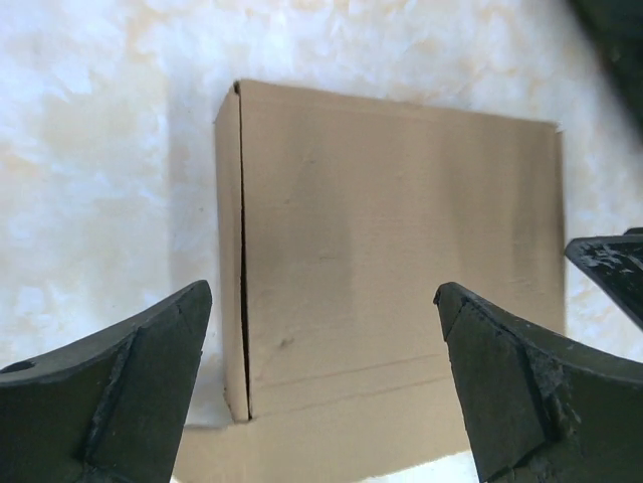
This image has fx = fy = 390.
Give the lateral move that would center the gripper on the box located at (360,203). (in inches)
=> Right: 0.7 inches
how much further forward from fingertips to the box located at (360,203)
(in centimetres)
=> Around 8.7 centimetres
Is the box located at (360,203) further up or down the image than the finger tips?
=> Up
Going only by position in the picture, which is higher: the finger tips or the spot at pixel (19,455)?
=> The finger tips
